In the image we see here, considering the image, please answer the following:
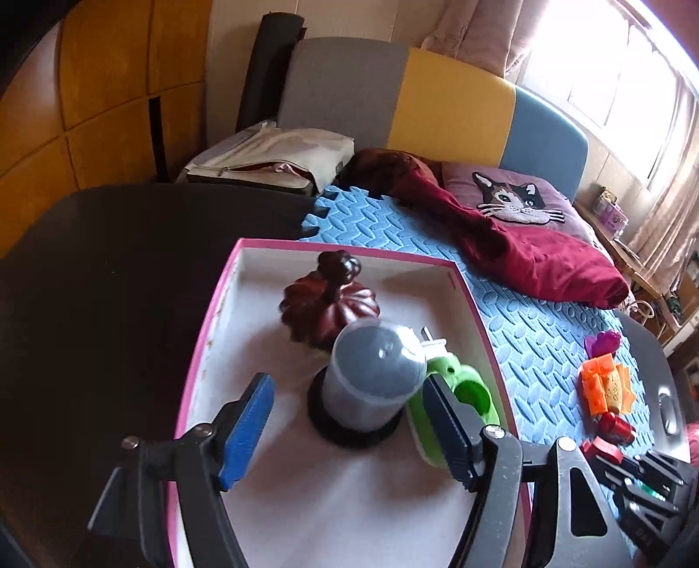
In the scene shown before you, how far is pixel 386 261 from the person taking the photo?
8.41 inches

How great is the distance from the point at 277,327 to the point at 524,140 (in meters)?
0.952

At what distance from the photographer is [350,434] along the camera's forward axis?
0.134 m

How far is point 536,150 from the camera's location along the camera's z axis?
625 mm

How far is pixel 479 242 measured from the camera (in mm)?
283

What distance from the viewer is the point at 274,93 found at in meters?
0.697

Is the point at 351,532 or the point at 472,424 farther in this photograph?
the point at 351,532

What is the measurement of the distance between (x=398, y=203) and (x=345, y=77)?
2.073 feet

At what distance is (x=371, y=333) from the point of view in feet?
0.380

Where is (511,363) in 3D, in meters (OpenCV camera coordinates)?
(0.145, 0.051, 0.201)

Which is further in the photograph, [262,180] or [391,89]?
[391,89]

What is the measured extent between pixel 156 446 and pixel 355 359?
0.085 meters

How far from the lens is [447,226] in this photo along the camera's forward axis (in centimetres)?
32.2

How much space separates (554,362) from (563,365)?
0.015 metres

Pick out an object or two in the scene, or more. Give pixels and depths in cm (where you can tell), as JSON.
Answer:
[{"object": "green plastic toy", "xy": [463, 393]}, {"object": "grey jar", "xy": [371, 376], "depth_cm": 10.6}]

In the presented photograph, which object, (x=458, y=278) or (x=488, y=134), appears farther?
(x=488, y=134)

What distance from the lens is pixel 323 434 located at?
140 millimetres

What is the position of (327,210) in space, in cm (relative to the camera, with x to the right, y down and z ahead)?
(-2.4, -11.1, 30.2)
